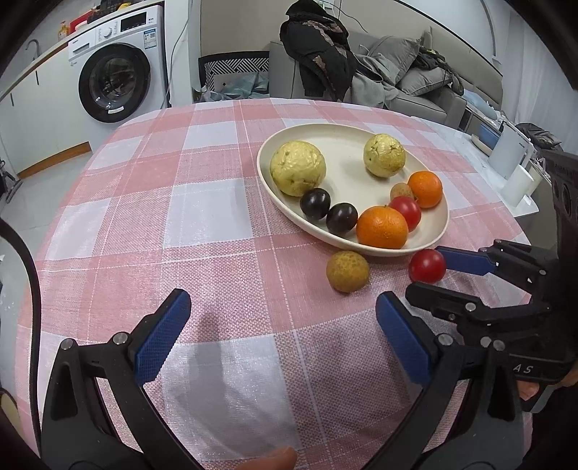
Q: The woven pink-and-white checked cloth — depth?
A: 11.3 centimetres
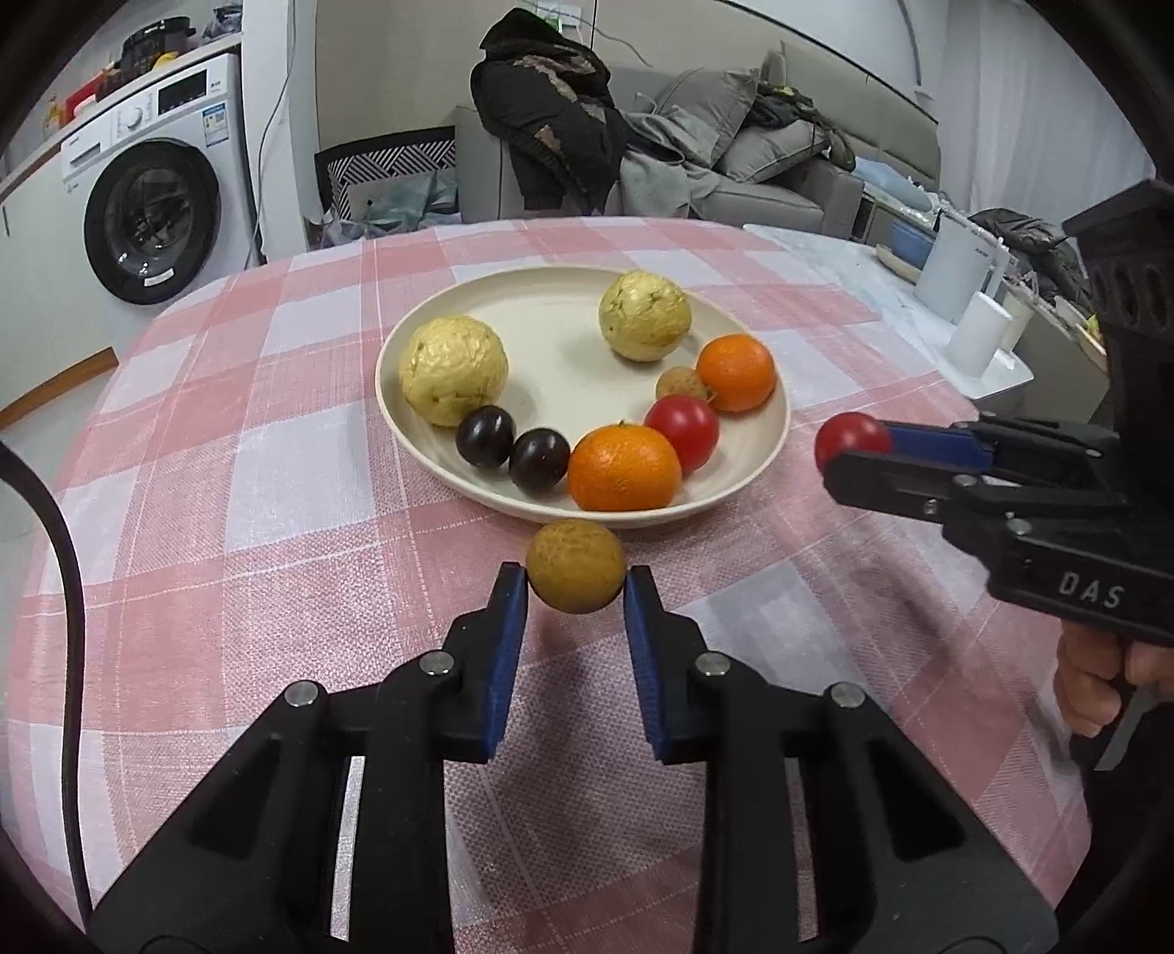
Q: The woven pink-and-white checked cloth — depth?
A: 15.2 centimetres
